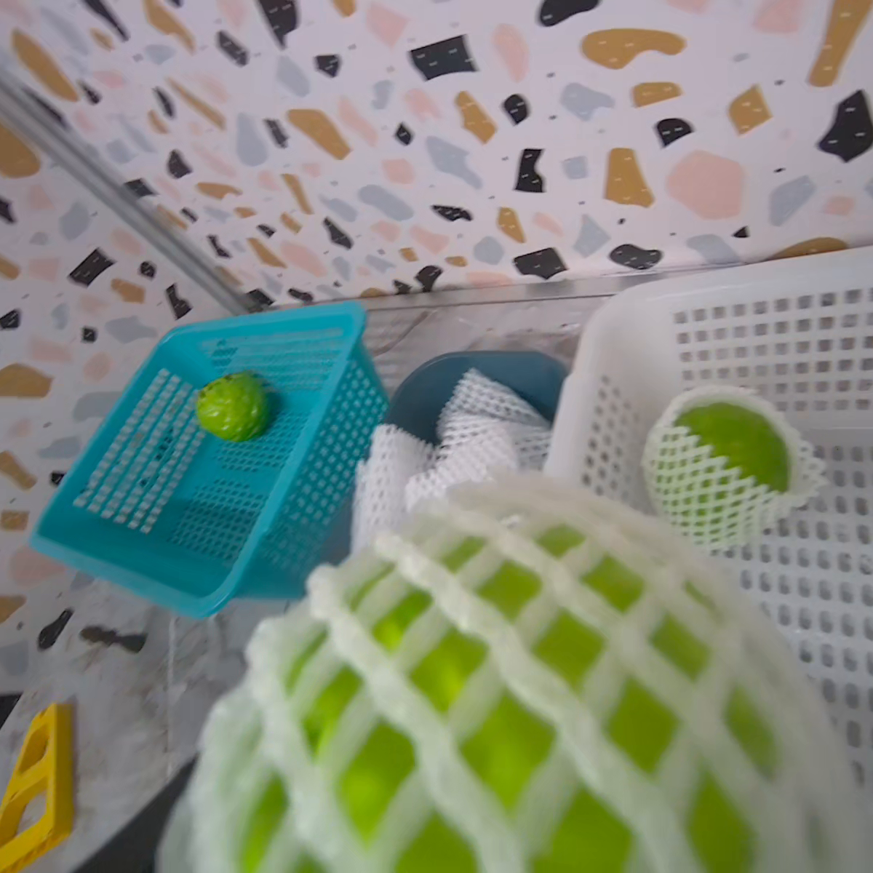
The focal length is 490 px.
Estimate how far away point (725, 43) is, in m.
0.303
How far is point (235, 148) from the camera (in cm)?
52.3
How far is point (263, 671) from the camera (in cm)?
6.9
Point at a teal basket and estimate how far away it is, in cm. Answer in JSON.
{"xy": [188, 516], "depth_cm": 56.5}
